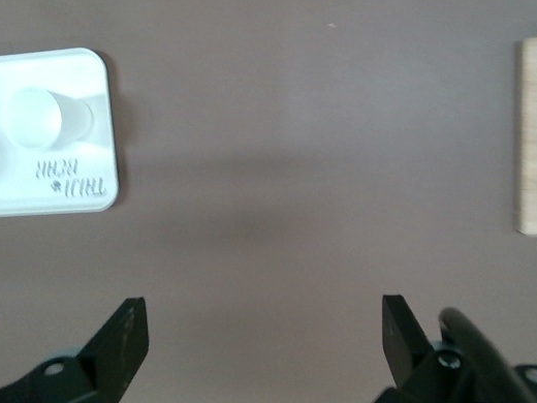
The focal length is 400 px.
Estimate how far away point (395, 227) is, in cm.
51.7
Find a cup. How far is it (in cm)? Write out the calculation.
Pixel: (43, 119)
Opposite edges: (38, 150), (54, 92)
Apparent span = sqrt((54 - 38)**2 + (150 - 92)**2) = 60 px
True span ~ 7.2 cm
Depth = focal length * true span / apparent span = 400 * 7.2 / 60 = 48.0 cm
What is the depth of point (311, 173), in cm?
52.3
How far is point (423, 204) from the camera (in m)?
0.511
